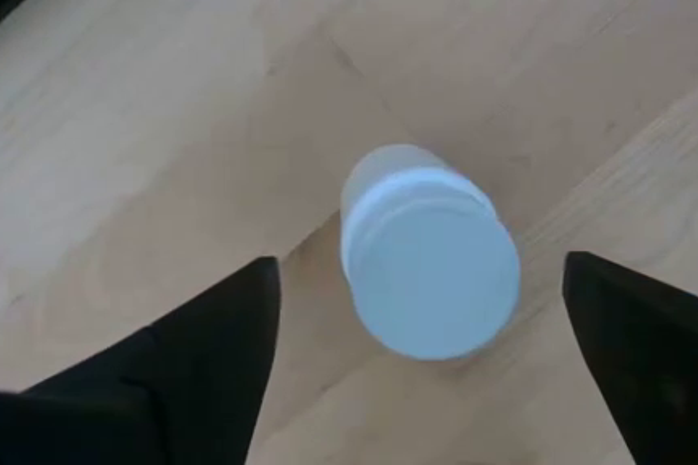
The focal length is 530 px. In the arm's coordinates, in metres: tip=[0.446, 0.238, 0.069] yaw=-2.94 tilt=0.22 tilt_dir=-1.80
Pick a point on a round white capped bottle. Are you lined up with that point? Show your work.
Round white capped bottle: pixel (426, 258)
Spot straight below the gripper: (416, 265)
Gap right in the image ≈ 0.002 m
Gap up in the image ≈ 0.001 m
Image right, in the arm's axes = (cos(yaw), sin(yaw)) = (cos(-2.94), sin(-2.94)) = (-0.980, -0.200)
Image up, in the arm's axes = (-sin(yaw), cos(yaw)) = (0.200, -0.980)
Move = gap right × image right + gap up × image up = 0.002 × (-0.980, -0.200) + 0.001 × (0.200, -0.980) = (-0.002, -0.001) m
Goal = tip + move = (0.446, 0.238) + (-0.002, -0.001) = (0.444, 0.237) m
Length of the move = √((-0.002)² + (-0.001)²) = 0.002 m
Lined up (within 0.02 m)? 0.002 < 0.02, so yes
